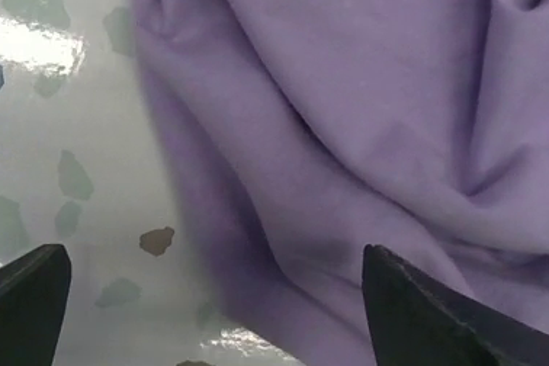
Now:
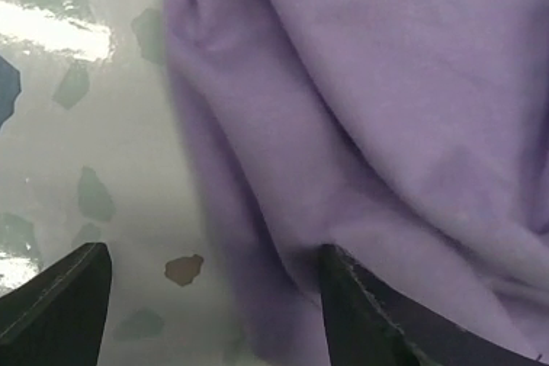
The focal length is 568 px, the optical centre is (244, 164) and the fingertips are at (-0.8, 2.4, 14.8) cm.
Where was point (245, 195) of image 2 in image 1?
[210, 171]
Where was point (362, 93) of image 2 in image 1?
[308, 75]
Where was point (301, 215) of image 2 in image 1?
[261, 186]
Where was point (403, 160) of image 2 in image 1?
[347, 134]
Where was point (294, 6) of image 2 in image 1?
[244, 0]
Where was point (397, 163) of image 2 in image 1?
[342, 136]
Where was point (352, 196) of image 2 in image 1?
[308, 167]
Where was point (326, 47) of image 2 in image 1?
[275, 35]
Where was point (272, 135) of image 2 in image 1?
[232, 115]
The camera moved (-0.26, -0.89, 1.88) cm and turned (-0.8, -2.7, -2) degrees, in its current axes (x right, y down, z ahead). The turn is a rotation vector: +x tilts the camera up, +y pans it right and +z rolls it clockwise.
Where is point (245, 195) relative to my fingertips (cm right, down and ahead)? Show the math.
Match in image 1: (210, 171)
Lens distortion: small
With the camera's turn undone = (210, 171) rotated by (0.8, 2.7, 2) degrees = (237, 162)
Disparity in y = 162 − 195 = -33 px
Pixels from centre = 162 − 164 = -2 px
Depth = (focal length × move down − pixels from centre × move ahead) / disparity = (568 × (-0.89) − (-2) × 1.88) / (-33) = (-505.52 − (-3.76)) / (-33) = -501.76 / (-33) = 15.2 cm
Right of the camera = (x − centre x) × depth / focal length = (245 − 244) × 15.2 / 568 = 0.0 cm
Down from the camera = (y − centre y) × depth / focal length = (195 − 164) × 15.2 / 568 = 0.8 cm
From the fingertips = (right, down, depth) − fingertips = (0.0, 0.8, 15.2) − (-0.8, 2.4, 14.8) = (0.8, -1.6, 0.4) cm
Would the fingertips close on that exact spot? maybe
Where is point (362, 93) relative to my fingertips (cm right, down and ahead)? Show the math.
Match in image 1: (308, 75)
Lens distortion: small
With the camera's turn undone = (308, 75) rotated by (0.8, 2.7, 2) degrees = (339, 69)
Disparity in y = 69 − 93 = -24 px
Pixels from centre = 69 − 164 = -95 px
Depth = (focal length × move down − pixels from centre × move ahead) / disparity = (568 × (-0.89) − (-95) × 1.88) / (-24) = (-505.52 − (-178.6)) / (-24) = -326.92 / (-24) = 13.6 cm
Right of the camera = (x − centre x) × depth / focal length = (362 − 244) × 13.6 / 568 = 2.8 cm
Down from the camera = (y − centre y) × depth / focal length = (93 − 164) × 13.6 / 568 = -1.7 cm
From the fingertips = (right, down, depth) − fingertips = (2.8, -1.7, 13.6) − (-0.8, 2.4, 14.8) = (3.6, -4.1, -1.2) cm
Would the fingertips close on that exact spot? no
